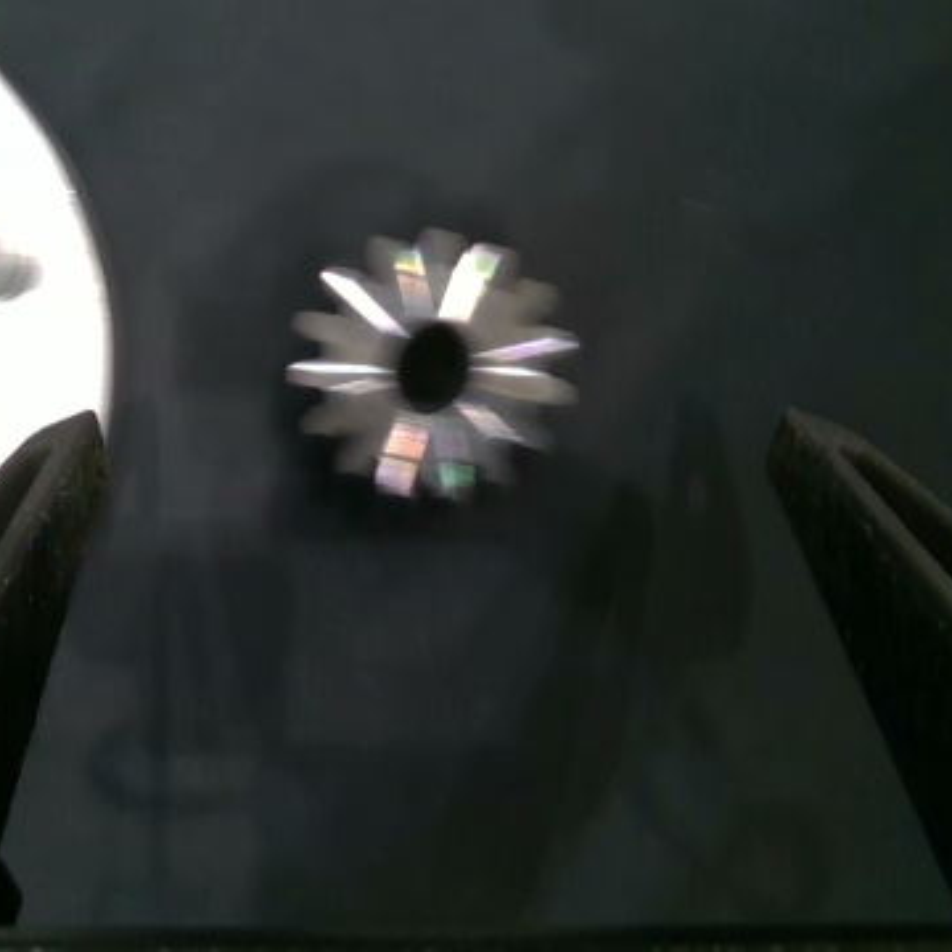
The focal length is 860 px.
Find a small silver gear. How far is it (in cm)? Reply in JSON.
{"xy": [408, 427], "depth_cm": 13.9}
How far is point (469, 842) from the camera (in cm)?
17.9
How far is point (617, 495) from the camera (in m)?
0.16
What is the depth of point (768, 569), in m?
0.17
